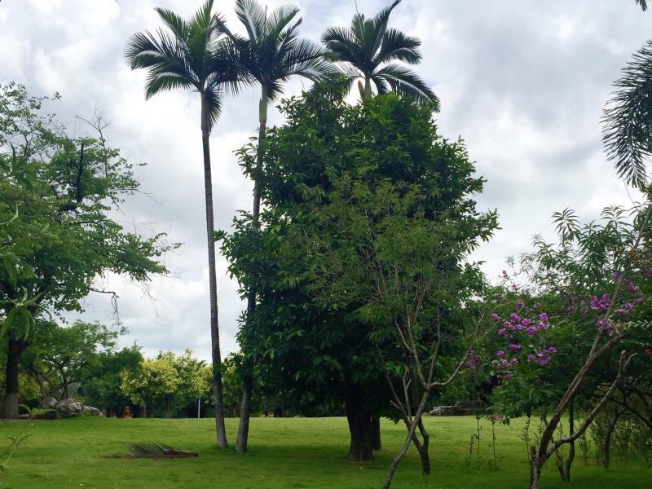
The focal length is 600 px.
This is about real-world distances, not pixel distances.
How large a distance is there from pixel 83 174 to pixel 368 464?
18.1 meters

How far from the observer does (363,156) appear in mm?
14951

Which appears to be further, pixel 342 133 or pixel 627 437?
pixel 342 133

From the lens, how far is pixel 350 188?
13.8 m

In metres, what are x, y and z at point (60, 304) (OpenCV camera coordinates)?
(-10.58, 2.39, 24.07)

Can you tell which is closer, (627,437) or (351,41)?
(627,437)

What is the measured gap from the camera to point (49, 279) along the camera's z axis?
23.2m

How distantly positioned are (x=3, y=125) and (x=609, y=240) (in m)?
23.4

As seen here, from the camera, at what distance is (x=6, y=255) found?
264 centimetres

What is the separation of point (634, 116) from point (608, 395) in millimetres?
9276

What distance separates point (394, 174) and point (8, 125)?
17183mm

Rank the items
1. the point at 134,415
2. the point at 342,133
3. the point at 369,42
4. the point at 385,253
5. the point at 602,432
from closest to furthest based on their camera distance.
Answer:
the point at 385,253 < the point at 602,432 < the point at 342,133 < the point at 369,42 < the point at 134,415

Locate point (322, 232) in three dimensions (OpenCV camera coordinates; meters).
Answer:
(-0.08, -0.27, 13.51)

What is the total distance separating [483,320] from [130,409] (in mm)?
50524

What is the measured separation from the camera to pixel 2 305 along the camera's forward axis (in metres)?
20.9

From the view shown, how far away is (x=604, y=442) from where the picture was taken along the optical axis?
1377cm

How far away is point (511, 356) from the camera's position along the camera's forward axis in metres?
9.74

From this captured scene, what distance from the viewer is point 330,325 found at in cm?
1413

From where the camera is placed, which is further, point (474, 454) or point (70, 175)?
point (70, 175)

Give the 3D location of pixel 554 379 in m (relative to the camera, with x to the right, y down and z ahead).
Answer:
(3.52, 2.08, 9.20)

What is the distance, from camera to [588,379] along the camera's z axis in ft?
29.3

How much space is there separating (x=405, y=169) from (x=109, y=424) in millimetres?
19510

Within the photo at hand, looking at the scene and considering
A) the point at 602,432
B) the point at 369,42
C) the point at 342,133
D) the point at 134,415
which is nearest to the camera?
the point at 602,432
